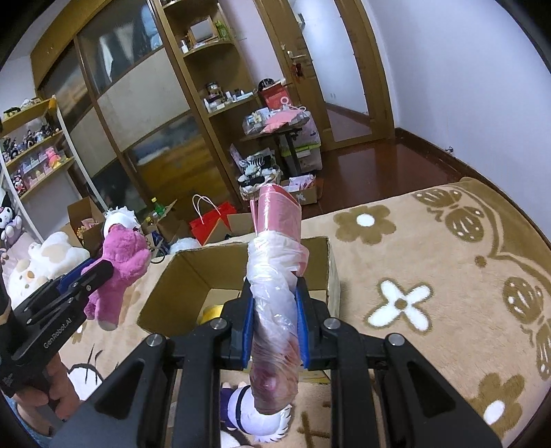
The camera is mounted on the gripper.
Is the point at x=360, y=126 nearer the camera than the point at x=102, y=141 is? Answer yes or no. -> no
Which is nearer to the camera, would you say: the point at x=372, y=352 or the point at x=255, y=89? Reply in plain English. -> The point at x=372, y=352 sits closer.
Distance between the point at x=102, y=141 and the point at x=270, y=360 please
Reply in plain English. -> Somewhere around 1.753 m.
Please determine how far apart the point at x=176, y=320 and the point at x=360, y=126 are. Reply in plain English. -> Roughly 2.066 m in a straight line.
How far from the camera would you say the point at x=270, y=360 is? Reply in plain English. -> About 0.084 m.
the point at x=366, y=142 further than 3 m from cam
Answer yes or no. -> no
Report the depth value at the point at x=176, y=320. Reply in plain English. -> It's about 0.289 m away.
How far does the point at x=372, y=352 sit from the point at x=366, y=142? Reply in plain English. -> I'd say 2.137 m.
